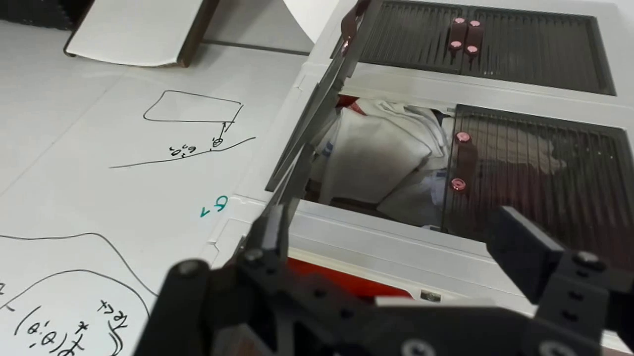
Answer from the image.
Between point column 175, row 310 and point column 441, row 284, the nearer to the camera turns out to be point column 175, row 310.
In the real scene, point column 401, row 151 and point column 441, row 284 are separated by 0.251 m, point to point.
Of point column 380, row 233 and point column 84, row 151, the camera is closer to point column 380, row 233.
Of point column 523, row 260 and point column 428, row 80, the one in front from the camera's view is point column 523, row 260.
